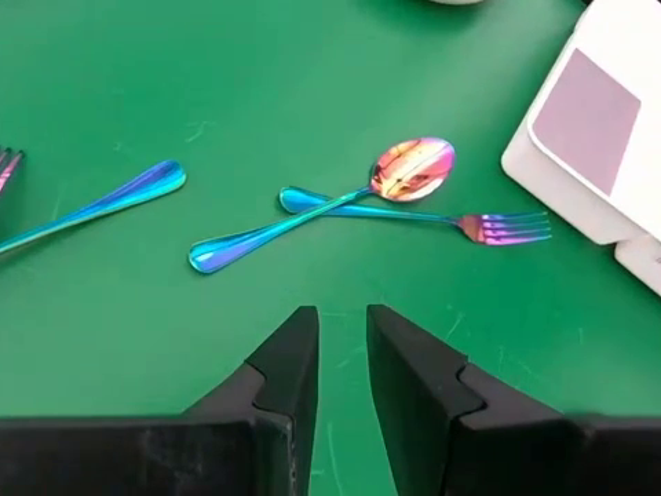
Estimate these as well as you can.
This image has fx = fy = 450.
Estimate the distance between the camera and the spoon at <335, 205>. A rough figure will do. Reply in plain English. In camera coordinates, the spoon at <335, 205> has a depth of 31cm.
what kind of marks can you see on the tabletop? faint, pale scratches
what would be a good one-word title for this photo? cutlery
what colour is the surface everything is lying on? the surface is green.
